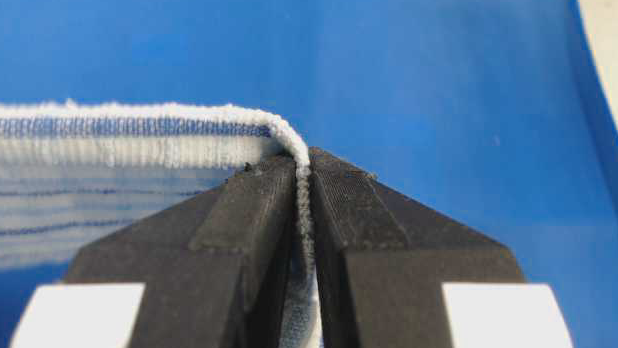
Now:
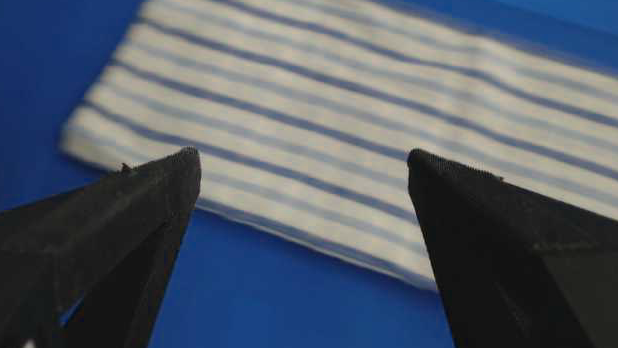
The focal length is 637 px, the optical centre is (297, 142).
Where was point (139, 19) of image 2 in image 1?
out of view
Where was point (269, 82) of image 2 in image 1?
out of view
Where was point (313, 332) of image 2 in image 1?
out of view
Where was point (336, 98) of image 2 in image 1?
out of view
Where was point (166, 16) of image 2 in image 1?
out of view
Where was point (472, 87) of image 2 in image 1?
out of view
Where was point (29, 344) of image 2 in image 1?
on the gripper
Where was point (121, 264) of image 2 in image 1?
on the gripper
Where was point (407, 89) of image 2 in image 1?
out of view
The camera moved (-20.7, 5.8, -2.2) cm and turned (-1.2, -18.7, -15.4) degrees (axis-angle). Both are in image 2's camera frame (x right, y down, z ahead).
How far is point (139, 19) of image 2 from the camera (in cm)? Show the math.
Same point in image 1: out of view, so can't triangulate
Depth: about 32.5 cm
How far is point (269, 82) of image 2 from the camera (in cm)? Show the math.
Same point in image 1: out of view, so can't triangulate
Depth: about 31.3 cm
